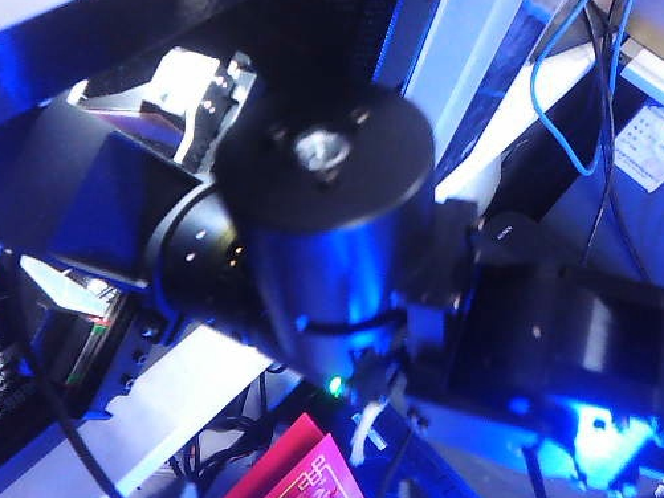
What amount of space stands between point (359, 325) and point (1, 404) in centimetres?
19.7

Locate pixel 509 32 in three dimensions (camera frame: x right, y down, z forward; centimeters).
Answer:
(8.9, -10.9, 30.0)

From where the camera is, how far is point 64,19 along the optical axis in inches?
4.92

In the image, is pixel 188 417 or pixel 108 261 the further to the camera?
pixel 188 417

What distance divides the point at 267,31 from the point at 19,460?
9.60 inches

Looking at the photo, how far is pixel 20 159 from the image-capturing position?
191mm

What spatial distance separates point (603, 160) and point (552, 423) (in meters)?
0.536

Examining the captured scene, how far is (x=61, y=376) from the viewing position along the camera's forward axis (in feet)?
0.848

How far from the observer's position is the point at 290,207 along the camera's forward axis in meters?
0.156

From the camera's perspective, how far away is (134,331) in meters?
0.262

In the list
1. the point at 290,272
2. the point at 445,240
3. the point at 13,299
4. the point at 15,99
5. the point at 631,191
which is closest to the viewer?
the point at 15,99

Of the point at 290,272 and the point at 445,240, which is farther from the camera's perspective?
the point at 445,240

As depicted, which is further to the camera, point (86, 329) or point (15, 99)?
point (86, 329)

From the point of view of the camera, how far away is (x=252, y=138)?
0.573 ft

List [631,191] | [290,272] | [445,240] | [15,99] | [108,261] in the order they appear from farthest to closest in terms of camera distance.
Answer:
1. [631,191]
2. [108,261]
3. [445,240]
4. [290,272]
5. [15,99]

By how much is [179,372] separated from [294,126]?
0.196 meters

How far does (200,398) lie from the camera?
32.6 cm

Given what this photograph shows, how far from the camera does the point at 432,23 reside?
0.985 ft

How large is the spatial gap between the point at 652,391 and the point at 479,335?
0.178ft

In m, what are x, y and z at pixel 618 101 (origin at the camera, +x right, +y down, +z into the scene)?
(0.300, -0.155, 0.621)

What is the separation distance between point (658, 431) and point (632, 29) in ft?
1.773

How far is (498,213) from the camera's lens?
79.4 centimetres

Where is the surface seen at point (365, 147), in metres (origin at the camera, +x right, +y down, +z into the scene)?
(0.009, -0.029, 0.169)
